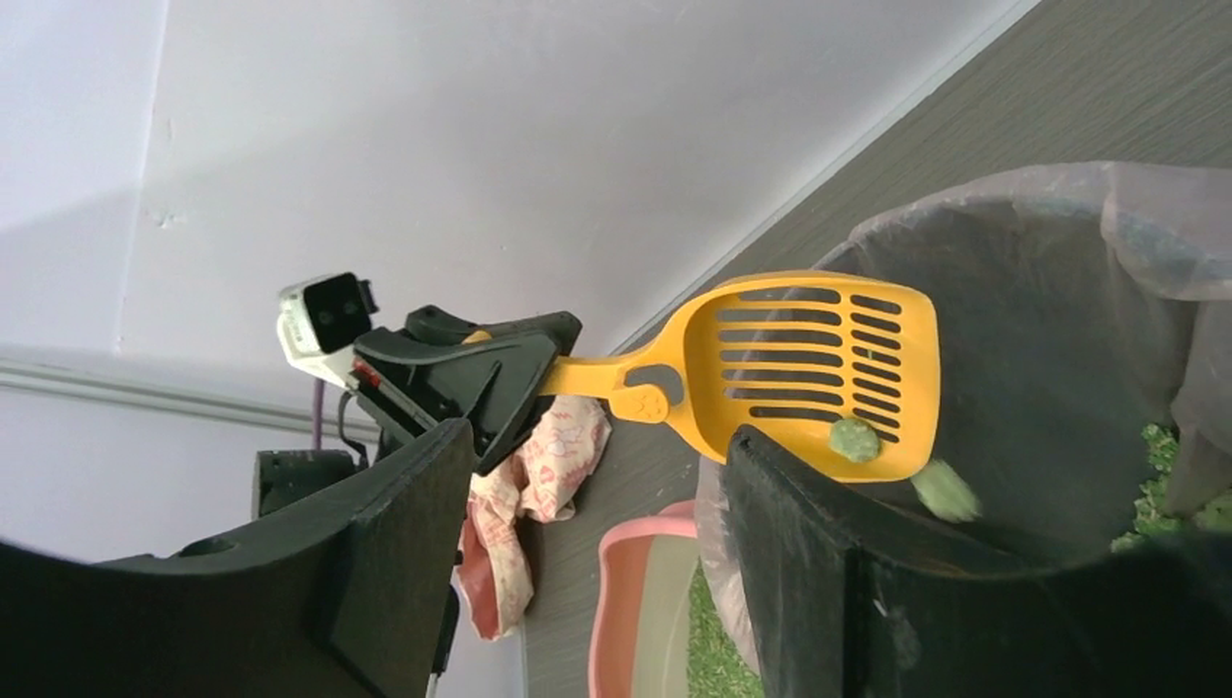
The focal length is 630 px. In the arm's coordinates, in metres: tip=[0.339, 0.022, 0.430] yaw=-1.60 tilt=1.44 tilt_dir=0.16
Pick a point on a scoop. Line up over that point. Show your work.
Scoop: pixel (798, 349)
Spot straight below the gripper: (1179, 570)
Gap right in the image ≈ -0.035 m
Gap up in the image ≈ 0.076 m
Image right, in the arm's axes = (cos(yaw), sin(yaw)) = (cos(-1.60), sin(-1.60)) = (-0.029, -1.000)
Image up, in the arm's axes = (-sin(yaw), cos(yaw)) = (1.000, -0.029)
Move = gap right * image right + gap up * image up = -0.035 * (-0.029, -1.000) + 0.076 * (1.000, -0.029) = (0.077, 0.033) m
New position = tip + move = (0.339, 0.022) + (0.077, 0.033) = (0.416, 0.055) m
Distance to move = sqrt(0.077^2 + 0.033^2) = 0.084 m
Lined up already (within 0.02 m)? 0.084 >= 0.02, so no
